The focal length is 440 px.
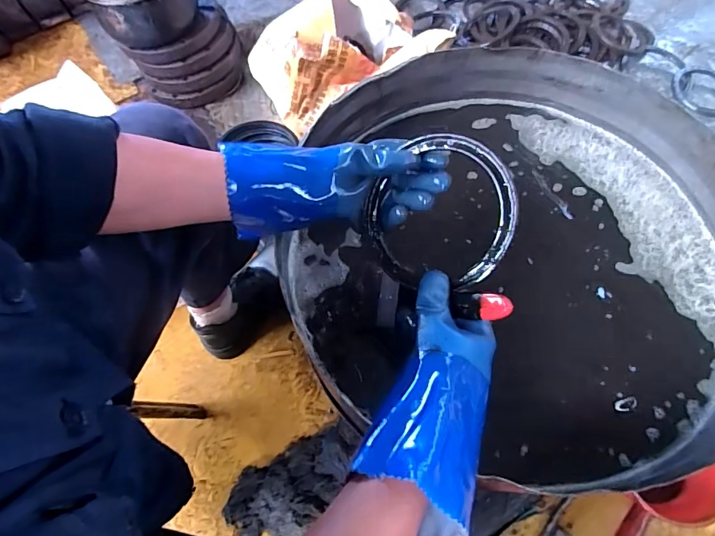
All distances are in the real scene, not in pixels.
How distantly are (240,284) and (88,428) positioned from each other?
488 millimetres

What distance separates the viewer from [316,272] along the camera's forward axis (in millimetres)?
558

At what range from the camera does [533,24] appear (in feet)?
3.154

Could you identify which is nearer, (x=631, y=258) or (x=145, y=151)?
(x=145, y=151)

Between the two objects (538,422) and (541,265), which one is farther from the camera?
(541,265)

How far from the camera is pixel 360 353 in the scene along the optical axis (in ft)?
1.682

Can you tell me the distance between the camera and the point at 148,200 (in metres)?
0.370

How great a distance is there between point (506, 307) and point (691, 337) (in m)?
0.293

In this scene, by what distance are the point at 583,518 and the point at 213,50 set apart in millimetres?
1112

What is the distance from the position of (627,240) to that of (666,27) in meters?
0.846

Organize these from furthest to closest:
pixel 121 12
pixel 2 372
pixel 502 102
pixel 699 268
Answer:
pixel 121 12 → pixel 502 102 → pixel 699 268 → pixel 2 372

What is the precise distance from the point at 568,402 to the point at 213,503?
56.0cm

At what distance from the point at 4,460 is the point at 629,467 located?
518 millimetres

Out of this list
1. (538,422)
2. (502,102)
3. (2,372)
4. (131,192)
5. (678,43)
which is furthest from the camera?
(678,43)

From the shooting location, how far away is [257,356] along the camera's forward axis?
806 millimetres

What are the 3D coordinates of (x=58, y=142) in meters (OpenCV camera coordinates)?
(-0.221, -0.093, 0.331)

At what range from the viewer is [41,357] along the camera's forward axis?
0.960 ft

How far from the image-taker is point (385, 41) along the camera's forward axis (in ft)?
3.095

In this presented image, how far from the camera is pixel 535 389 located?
47.8 centimetres

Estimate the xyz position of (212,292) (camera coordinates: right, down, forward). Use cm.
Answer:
(-22.3, 3.8, 68.6)

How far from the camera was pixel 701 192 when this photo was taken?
54.7 cm

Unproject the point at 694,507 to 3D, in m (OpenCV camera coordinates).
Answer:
(0.492, 0.349, 0.626)
